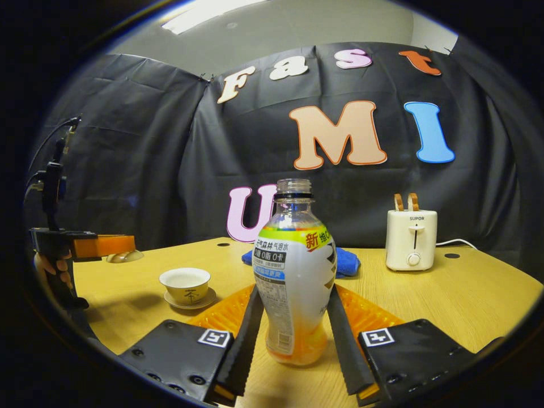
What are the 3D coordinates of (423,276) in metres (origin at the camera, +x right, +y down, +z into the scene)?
(0.355, 0.198, 0.281)

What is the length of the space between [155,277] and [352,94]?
1025 millimetres

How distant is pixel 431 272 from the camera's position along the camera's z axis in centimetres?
28.4

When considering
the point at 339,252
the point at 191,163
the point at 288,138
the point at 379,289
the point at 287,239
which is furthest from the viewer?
the point at 191,163

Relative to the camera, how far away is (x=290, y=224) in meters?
0.12

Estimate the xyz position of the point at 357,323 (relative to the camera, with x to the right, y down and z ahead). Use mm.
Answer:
(45, 77, 71)

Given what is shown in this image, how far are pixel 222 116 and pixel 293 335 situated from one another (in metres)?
1.26

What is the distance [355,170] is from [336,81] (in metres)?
0.53

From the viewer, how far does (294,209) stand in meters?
0.12

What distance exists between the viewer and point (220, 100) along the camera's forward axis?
3.440ft

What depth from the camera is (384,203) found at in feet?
1.94

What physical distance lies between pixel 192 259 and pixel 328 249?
0.56m

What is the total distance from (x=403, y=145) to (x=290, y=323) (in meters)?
0.74

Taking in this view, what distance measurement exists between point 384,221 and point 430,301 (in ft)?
1.52

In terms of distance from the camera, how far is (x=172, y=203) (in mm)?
978

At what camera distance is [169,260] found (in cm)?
49.7

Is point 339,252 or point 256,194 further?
point 256,194

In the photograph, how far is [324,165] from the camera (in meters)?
0.69

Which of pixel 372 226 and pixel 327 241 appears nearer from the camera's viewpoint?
pixel 327 241

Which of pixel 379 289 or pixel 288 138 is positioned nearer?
pixel 379 289

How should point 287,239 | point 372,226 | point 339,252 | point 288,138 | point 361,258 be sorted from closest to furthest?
point 287,239, point 339,252, point 361,258, point 372,226, point 288,138

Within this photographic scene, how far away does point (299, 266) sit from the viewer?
3.98 inches

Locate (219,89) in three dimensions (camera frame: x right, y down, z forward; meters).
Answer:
(-0.442, -0.984, 1.075)
